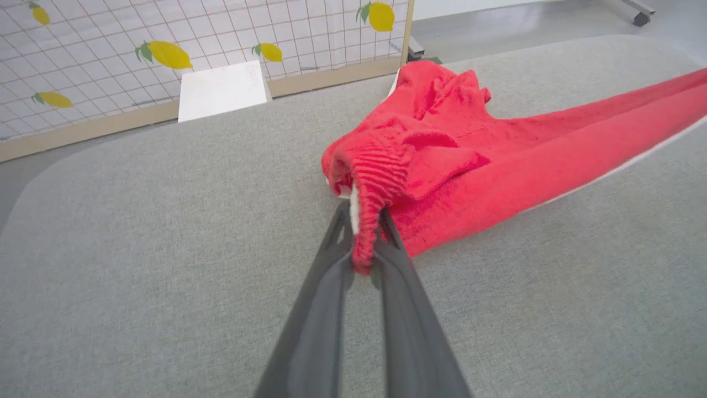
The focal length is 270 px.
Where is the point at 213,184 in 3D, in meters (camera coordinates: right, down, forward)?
(-0.150, -0.005, 0.289)

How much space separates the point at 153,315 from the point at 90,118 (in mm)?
892

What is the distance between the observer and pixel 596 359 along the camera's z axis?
0.664 feet

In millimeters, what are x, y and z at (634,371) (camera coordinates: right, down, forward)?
(226, 147, 198)

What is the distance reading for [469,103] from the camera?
1.038ft

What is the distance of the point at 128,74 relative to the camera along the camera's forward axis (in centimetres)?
71.5

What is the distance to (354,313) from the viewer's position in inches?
8.56

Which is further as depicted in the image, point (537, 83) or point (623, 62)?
point (623, 62)

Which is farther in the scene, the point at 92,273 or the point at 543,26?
the point at 543,26

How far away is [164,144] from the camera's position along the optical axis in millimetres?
336

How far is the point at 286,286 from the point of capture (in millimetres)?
230

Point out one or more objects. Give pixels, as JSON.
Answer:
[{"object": "garment", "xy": [442, 161]}]

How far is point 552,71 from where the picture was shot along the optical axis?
1.288 feet

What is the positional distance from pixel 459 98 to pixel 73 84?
96.6cm

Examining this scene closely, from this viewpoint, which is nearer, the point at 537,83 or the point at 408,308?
the point at 408,308

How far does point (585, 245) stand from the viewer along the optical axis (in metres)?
0.244

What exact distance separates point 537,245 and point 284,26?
0.794 m

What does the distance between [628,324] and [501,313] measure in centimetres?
11.1
